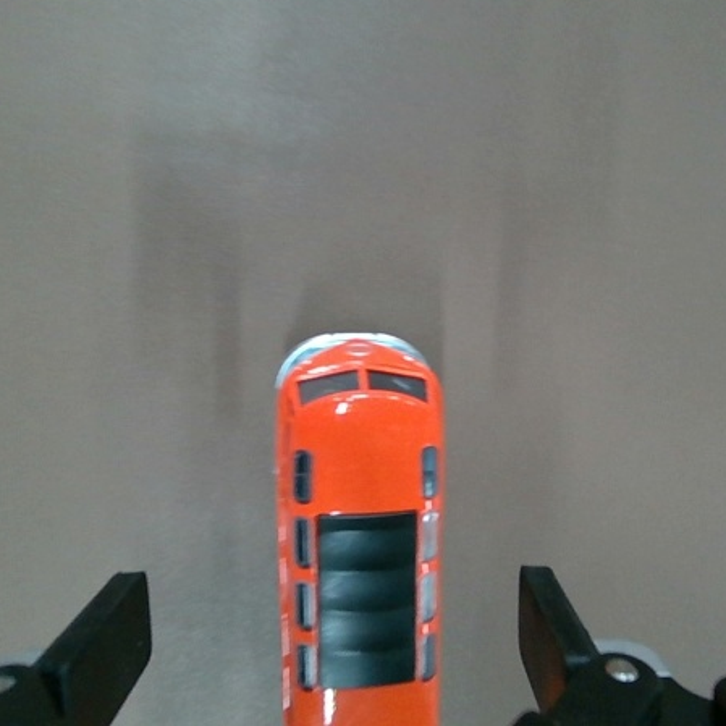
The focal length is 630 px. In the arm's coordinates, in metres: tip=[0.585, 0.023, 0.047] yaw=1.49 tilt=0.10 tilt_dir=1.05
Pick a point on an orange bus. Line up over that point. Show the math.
Orange bus: pixel (361, 516)
Going straight down, the gripper lands at: (337, 576)
Offset right in the picture ≈ 0.007 m
Offset up in the picture ≈ 0.016 m
Picture right, in the arm's axes = (cos(yaw), sin(yaw)) = (cos(1.49), sin(1.49)) = (0.081, 0.997)
Picture up, in the arm's axes = (-sin(yaw), cos(yaw)) = (-0.997, 0.081)
Move = offset right × picture right + offset up × picture up = 0.007 × (0.081, 0.997) + 0.016 × (-0.997, 0.081) = (-0.015, 0.008) m
Goal = tip + move = (0.585, 0.023) + (-0.015, 0.008) = (0.570, 0.031) m
Distance to move = √((-0.015)² + 0.008²) = 0.017 m
Lined up before the move (within 0.02 m)? 0.017 < 0.02, so yes
